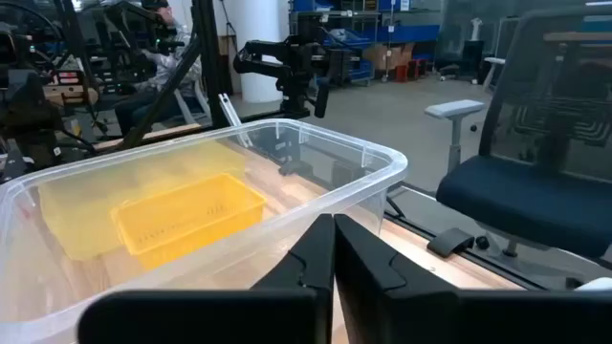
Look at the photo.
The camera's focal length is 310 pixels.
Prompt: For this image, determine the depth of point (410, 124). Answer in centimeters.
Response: Around 353.9 cm

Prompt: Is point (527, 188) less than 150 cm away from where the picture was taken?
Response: Yes

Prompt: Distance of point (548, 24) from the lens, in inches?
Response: Around 33.1 in

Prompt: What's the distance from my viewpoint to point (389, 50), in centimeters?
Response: Around 520.7 cm

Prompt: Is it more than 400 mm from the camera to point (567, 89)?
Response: Yes

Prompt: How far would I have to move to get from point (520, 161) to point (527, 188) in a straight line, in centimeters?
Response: Around 16.2 cm

